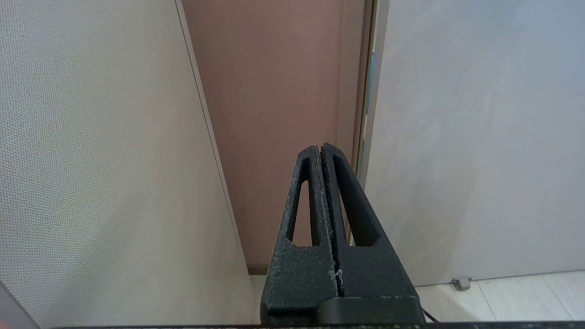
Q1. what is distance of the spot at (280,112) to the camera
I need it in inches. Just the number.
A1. 24.5

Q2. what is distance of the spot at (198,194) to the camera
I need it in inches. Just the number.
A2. 18.1

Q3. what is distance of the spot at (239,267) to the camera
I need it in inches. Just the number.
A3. 27.4

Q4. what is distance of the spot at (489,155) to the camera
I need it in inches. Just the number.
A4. 23.0

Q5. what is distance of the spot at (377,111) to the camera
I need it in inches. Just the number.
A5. 20.9

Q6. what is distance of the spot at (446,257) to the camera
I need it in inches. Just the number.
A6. 31.0

